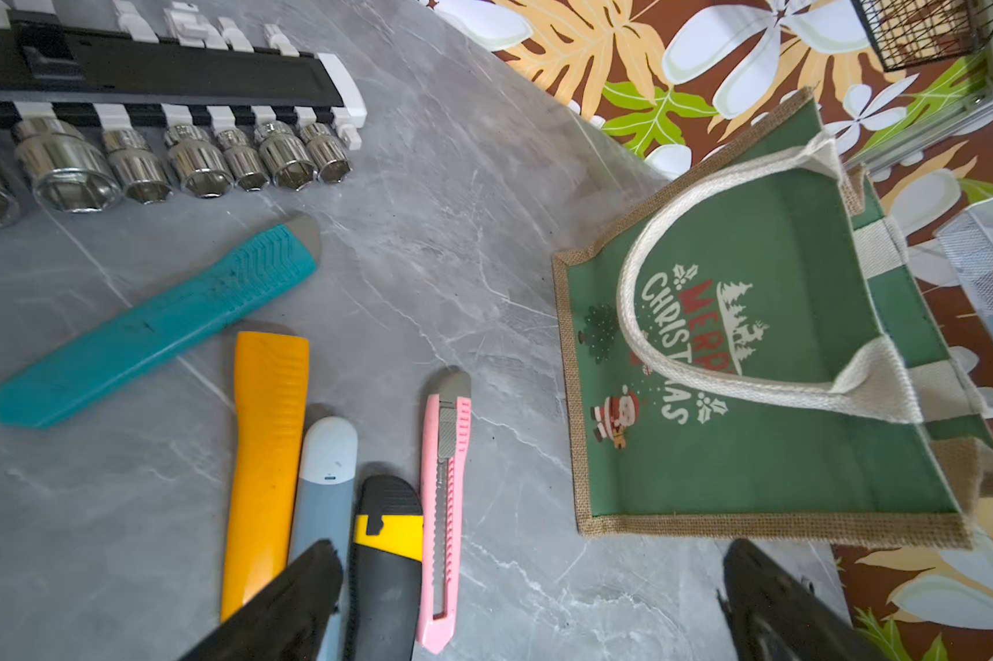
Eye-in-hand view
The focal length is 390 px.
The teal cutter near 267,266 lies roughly 8.6 in from the fingertips.
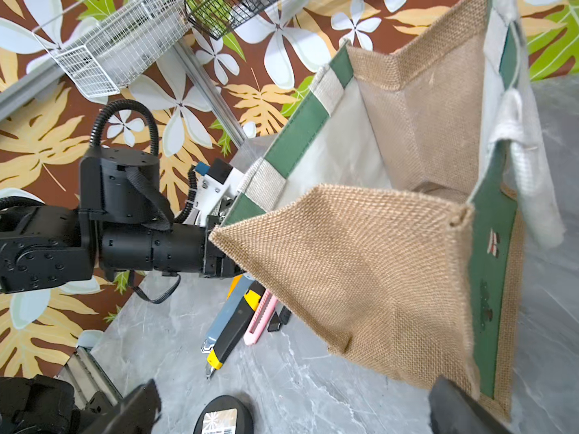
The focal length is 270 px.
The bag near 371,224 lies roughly 4.1 in from the fingertips.
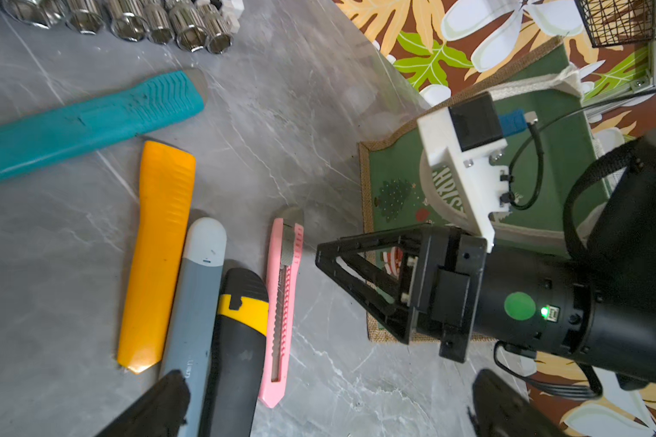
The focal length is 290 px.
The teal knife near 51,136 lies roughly 7.8 in from the fingertips.
